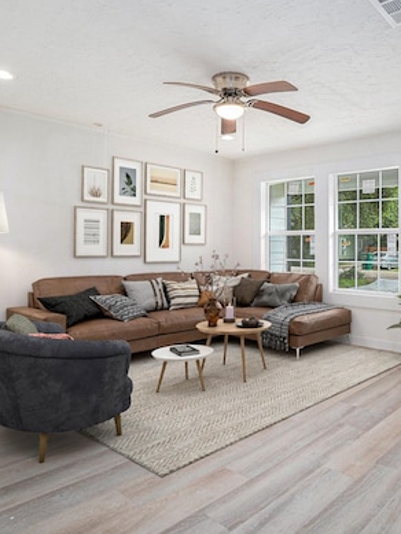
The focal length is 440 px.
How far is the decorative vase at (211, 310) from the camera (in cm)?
414.5
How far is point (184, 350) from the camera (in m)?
3.539
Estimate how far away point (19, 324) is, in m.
2.678
